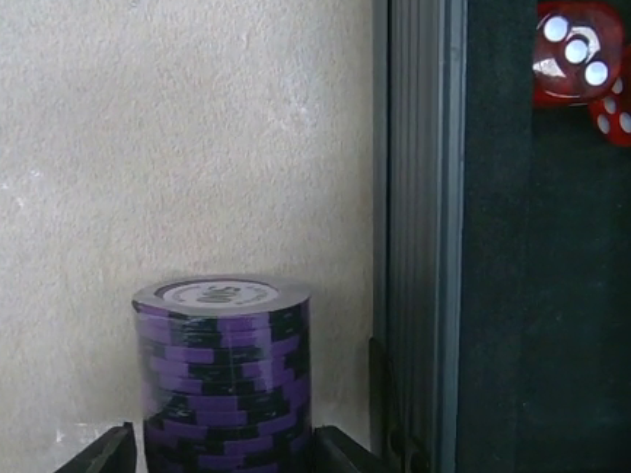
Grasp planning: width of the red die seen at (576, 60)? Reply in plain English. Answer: Side to side, the width of the red die seen at (576, 60) is about 0.015 m.
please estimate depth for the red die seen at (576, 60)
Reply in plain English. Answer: In camera coordinates, the red die seen at (576, 60) has a depth of 0.109 m.
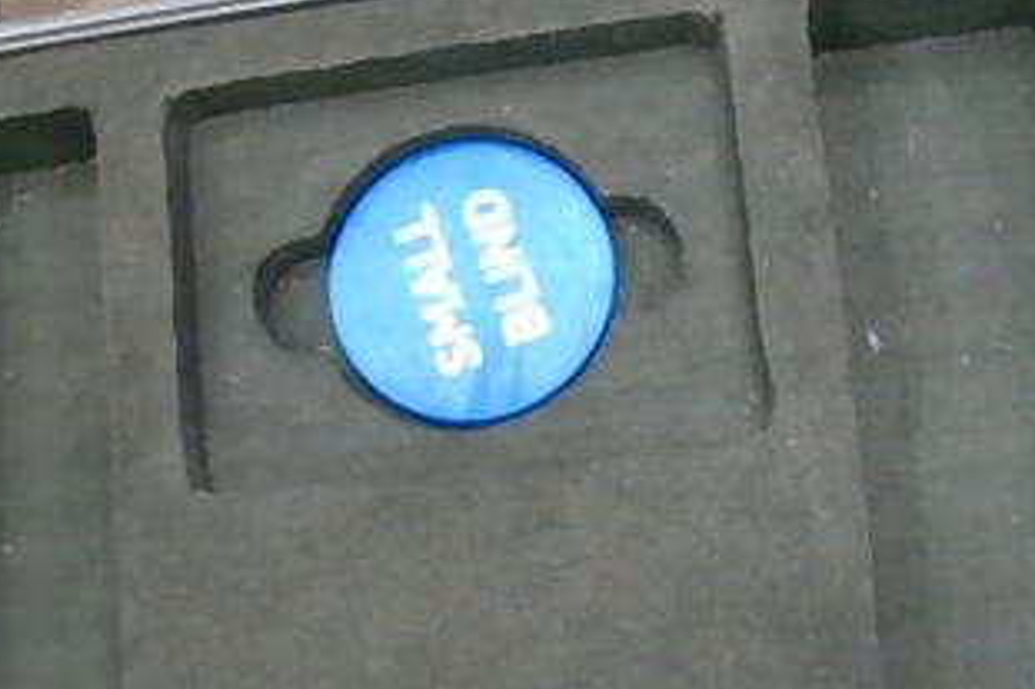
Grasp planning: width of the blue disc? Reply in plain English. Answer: Side to side, the width of the blue disc is about 0.049 m.
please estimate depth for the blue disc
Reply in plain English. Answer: In camera coordinates, the blue disc has a depth of 0.243 m.
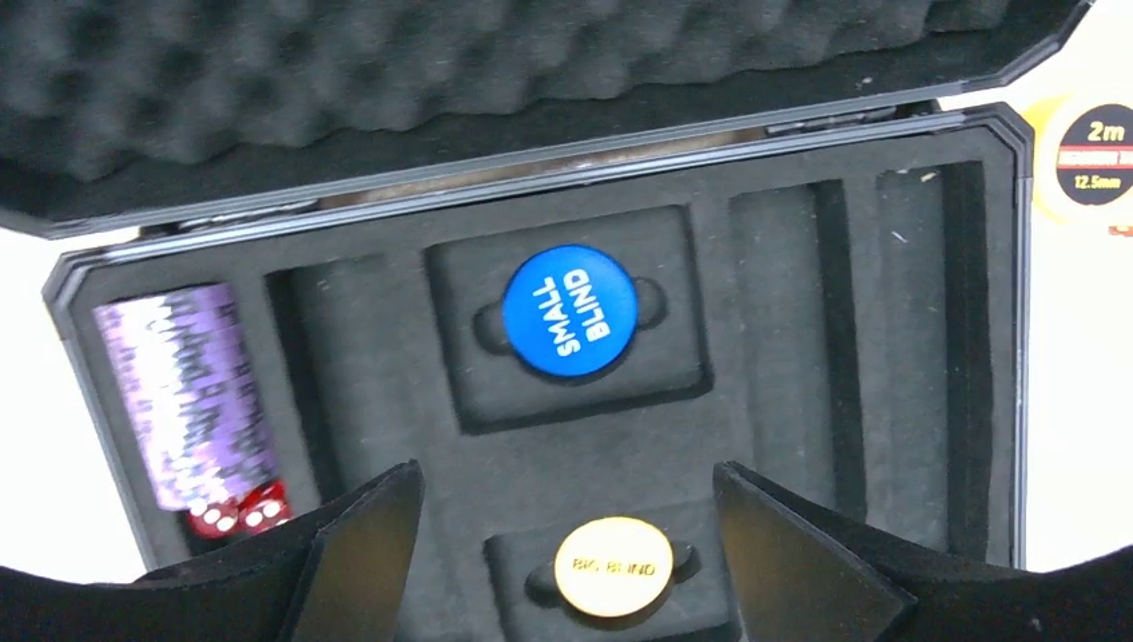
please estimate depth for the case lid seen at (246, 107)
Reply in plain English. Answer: In camera coordinates, the case lid seen at (246, 107) has a depth of 0.177 m.
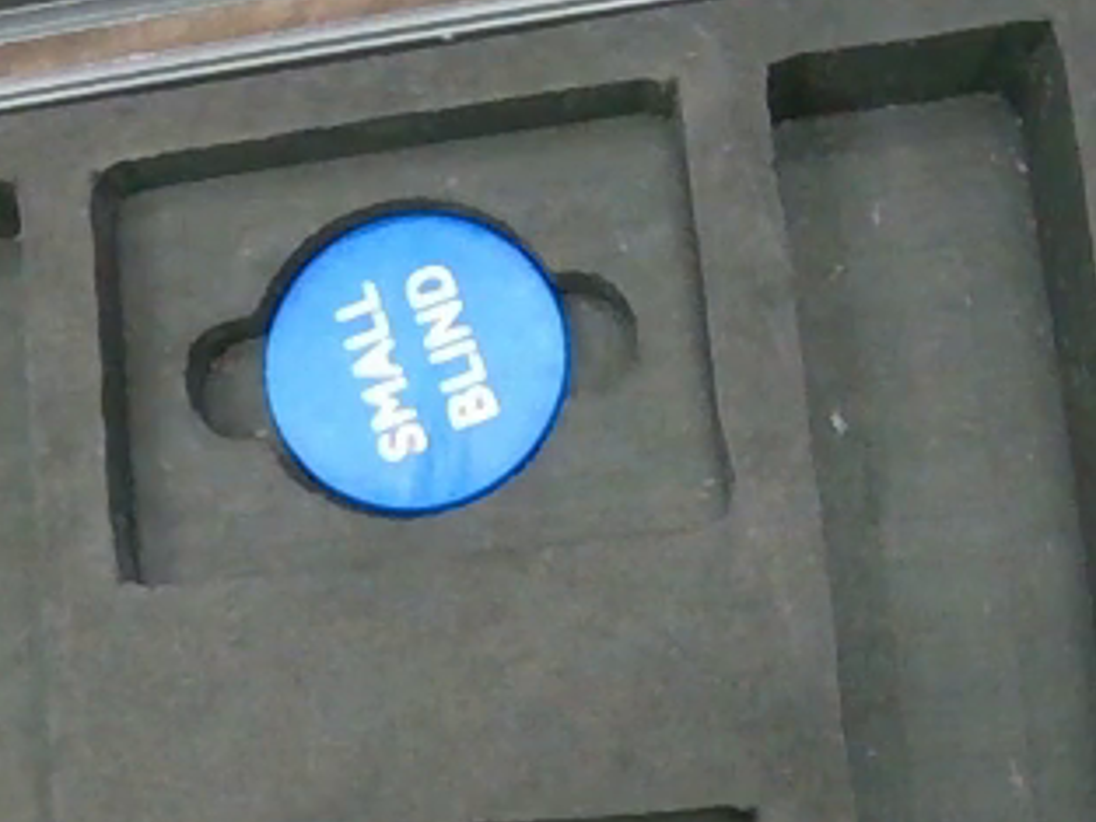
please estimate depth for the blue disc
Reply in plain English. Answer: In camera coordinates, the blue disc has a depth of 0.243 m.
